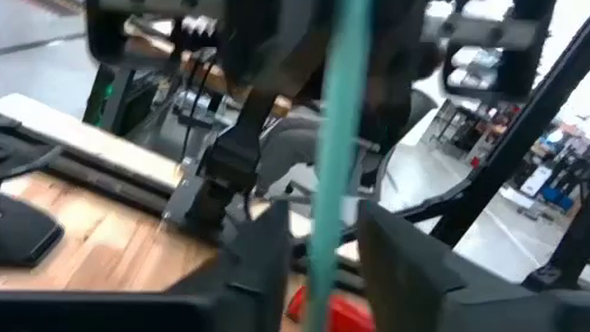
the spot at pixel x=87, y=316 distance from lens (centimeters) ... 3.6
depth reading for the spot at pixel x=540, y=13 (centimeters) ... 14.8
estimated depth of the spot at pixel x=511, y=152 (centimeters) ... 54.0
the spot at pixel x=54, y=33 distance from lens (centimeters) ... 341.0
farther from camera (the spot at pixel x=332, y=232 vs the spot at pixel x=509, y=129) ... spot at pixel x=509, y=129
the spot at pixel x=50, y=274 camera distance (centimeters) ... 41.8
